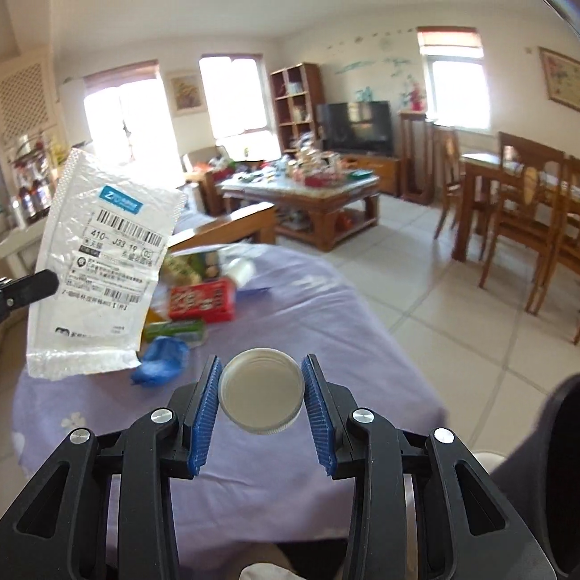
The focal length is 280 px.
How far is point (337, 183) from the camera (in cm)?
195.0
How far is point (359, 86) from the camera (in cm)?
279.5
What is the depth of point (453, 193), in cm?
162.8
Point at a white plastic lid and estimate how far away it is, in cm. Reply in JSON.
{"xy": [260, 391], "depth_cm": 10.4}
